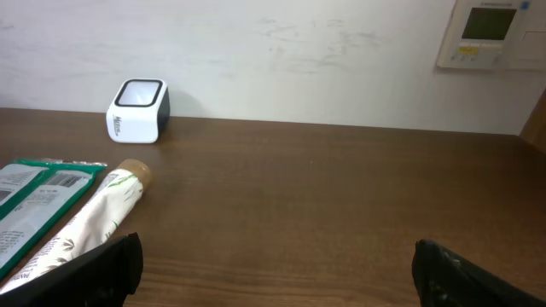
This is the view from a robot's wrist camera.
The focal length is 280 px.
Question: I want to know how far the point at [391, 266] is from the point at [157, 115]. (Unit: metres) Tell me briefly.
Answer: roughly 0.436 metres

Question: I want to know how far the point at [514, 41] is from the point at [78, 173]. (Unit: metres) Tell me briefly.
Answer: roughly 0.787 metres

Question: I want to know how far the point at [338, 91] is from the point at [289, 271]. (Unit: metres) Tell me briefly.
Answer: roughly 0.415 metres

